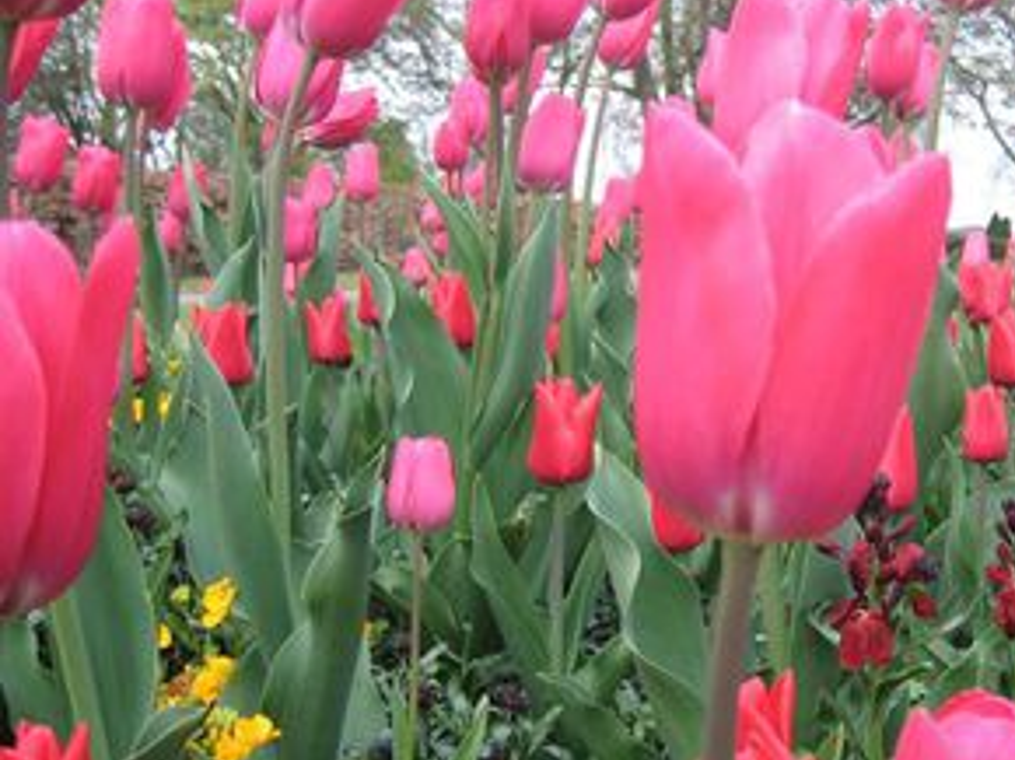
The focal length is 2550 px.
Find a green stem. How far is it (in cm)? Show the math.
Pixel: (278, 316)
Opposite edges: (288, 562), (306, 54)
Span in pixels = √((306 - 288)² + (562 - 54)²) = 508 px
True span ≈ 21.2 cm
Distance = focal length · true span / span in pixels = 2550 · 21.2 / 508 = 106.4 cm
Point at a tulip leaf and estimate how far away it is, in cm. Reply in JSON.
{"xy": [320, 663], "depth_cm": 95.0}
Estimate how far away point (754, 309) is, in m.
0.60
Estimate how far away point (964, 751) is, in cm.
67.5
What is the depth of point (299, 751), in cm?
96.8
